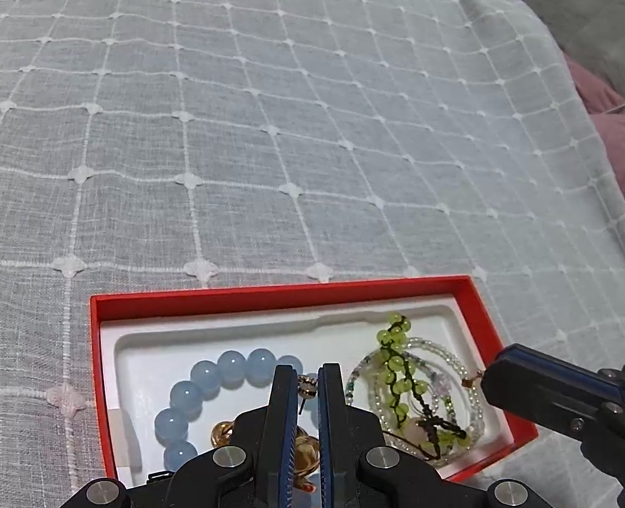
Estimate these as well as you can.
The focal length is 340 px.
State how much farther from the camera pixel (482, 363) is than pixel (122, 405). Report lengths in centimeters.
About 7.1 centimeters.
which one closer to camera, pixel (492, 160) or pixel (304, 203)?
Pixel (304, 203).
distance from camera to pixel (371, 161)? Report lengths in centimeters.
About 35.7 centimeters.
Depth order question: does pixel (466, 128) come after pixel (74, 340) going away from the camera? Write 1 for yes and 0 for no.
1
What is the direct line distance between pixel (122, 405) and pixel (74, 340)? Report lengths in centimeters.
About 6.3 centimeters.
